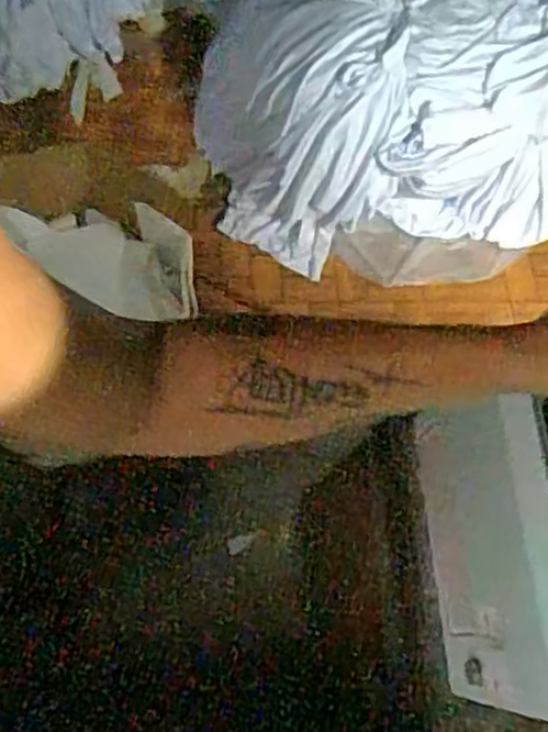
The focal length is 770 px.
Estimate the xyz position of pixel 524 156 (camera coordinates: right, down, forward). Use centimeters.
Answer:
(47.4, -40.1, 147.5)

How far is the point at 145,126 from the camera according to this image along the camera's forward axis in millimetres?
1658

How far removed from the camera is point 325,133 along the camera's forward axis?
1436 millimetres

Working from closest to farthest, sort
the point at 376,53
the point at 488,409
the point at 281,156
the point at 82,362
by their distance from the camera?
1. the point at 82,362
2. the point at 488,409
3. the point at 376,53
4. the point at 281,156

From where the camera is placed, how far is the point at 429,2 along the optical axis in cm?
137.7

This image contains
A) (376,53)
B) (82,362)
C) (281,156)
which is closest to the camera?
(82,362)

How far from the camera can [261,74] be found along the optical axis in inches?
61.73

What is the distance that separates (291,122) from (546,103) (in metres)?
0.46

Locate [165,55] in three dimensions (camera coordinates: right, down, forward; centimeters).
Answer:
(-24.5, -70.5, 166.3)

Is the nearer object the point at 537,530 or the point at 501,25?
the point at 537,530

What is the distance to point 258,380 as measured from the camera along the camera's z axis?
16.36 inches

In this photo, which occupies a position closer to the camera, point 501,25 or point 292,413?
point 292,413

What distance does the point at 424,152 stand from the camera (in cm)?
140.5

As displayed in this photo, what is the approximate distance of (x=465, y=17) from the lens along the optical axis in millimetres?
1376

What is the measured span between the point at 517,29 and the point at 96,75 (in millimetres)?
886

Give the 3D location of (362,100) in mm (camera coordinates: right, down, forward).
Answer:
(165, -490, 1391)

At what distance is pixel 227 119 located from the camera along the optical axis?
63.00 inches

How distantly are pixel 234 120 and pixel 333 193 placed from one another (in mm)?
290

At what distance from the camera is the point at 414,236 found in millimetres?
1646

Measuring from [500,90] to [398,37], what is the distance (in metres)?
0.21

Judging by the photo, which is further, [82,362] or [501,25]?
[501,25]

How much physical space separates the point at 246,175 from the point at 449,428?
3.518 feet
